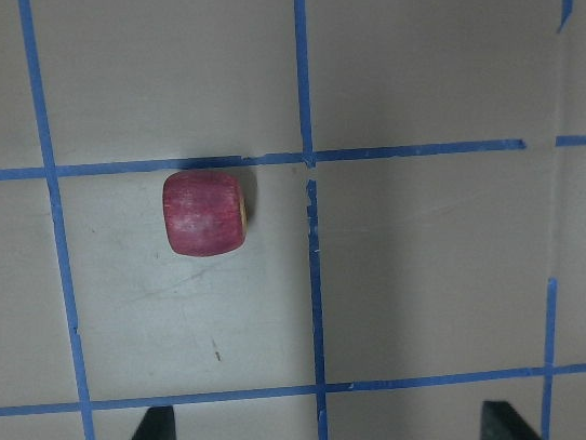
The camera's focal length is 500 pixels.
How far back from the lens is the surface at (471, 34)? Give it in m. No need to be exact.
0.46

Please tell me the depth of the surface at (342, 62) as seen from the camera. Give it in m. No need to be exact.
0.46

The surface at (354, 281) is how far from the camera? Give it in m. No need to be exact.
0.49

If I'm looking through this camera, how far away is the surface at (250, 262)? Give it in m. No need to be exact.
0.49

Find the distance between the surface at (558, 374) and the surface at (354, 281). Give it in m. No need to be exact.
0.24

